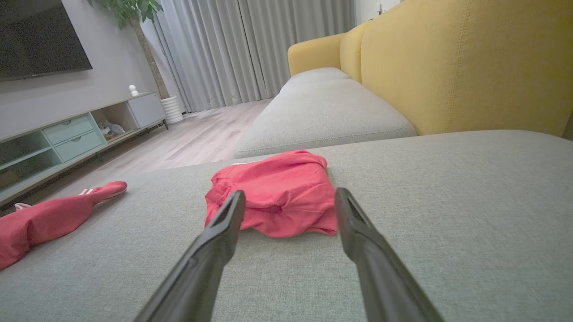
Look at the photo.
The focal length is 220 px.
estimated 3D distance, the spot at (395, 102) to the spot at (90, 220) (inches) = 36.1
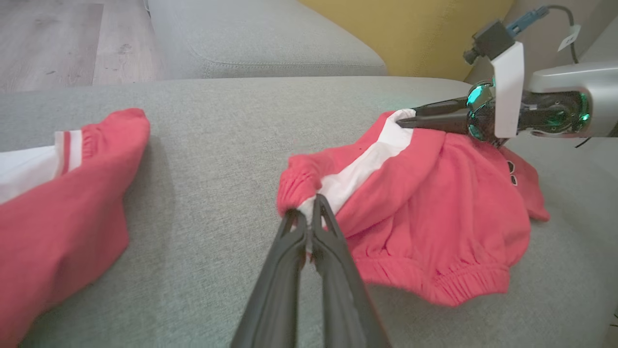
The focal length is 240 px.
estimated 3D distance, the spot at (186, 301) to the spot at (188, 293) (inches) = 0.2
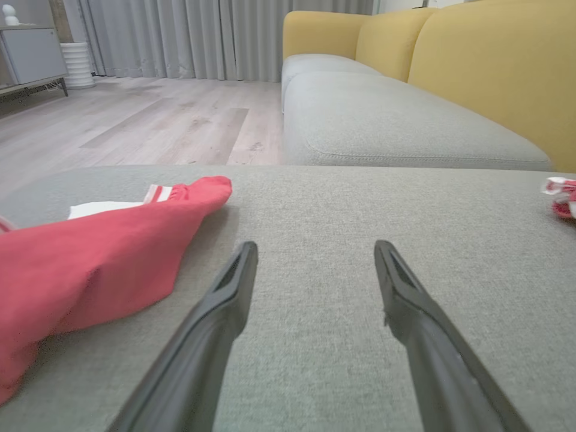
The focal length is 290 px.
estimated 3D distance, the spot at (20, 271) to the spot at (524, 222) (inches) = 13.5
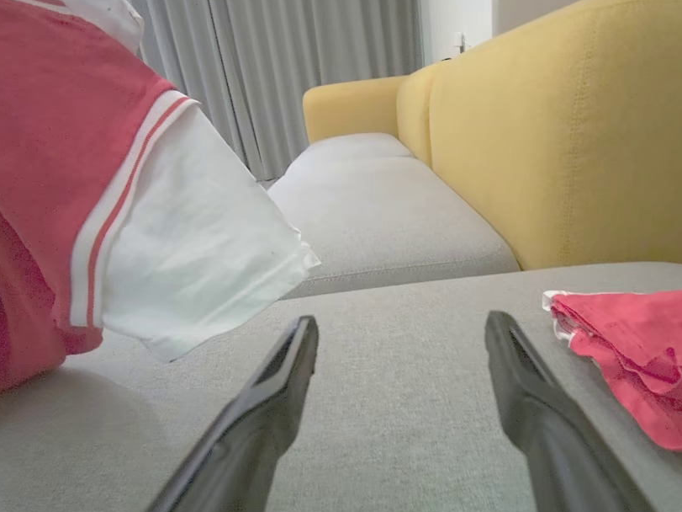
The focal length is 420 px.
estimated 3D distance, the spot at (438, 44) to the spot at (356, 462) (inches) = 113.9
